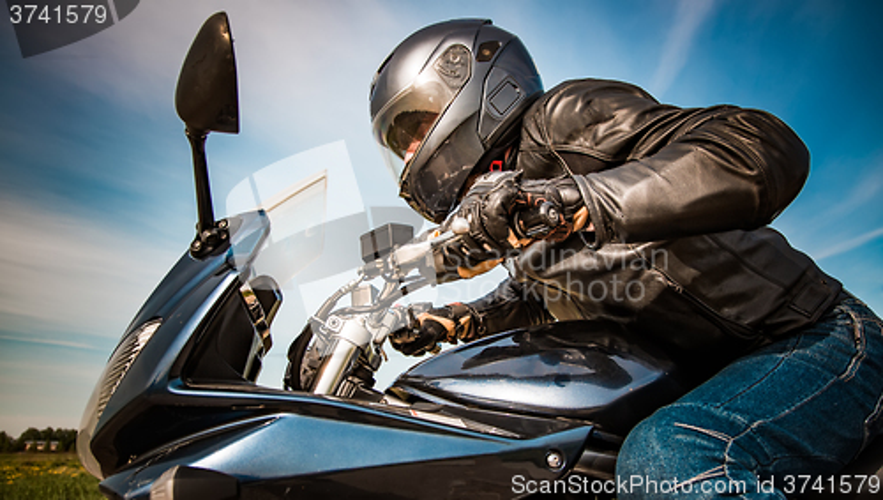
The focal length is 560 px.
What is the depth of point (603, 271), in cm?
99.7
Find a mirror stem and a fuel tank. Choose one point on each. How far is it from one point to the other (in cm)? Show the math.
Mirror stem: pixel (203, 200), depth ≈ 87.6 cm
Fuel tank: pixel (551, 375), depth ≈ 86.3 cm
Offset across the image ≈ 60.9 cm
Depth offset = 87.6 − 86.3 = 1.3 cm
Straight-line distance = √(offset across the image² + depth offset²) = √(60.9² + 1.3²) = 60.9 cm
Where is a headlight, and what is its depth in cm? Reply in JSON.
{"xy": [108, 389], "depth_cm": 77.9}
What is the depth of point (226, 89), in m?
0.766
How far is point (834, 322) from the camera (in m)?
0.934
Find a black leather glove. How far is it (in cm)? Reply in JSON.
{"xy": [518, 212], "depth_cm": 82.5}
